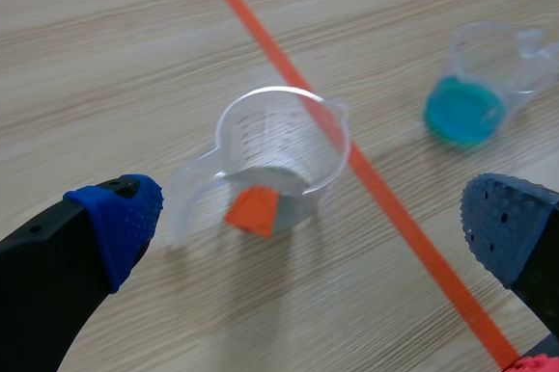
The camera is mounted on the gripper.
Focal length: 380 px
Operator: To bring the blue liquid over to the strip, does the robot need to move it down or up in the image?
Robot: down
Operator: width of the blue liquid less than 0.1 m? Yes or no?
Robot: yes
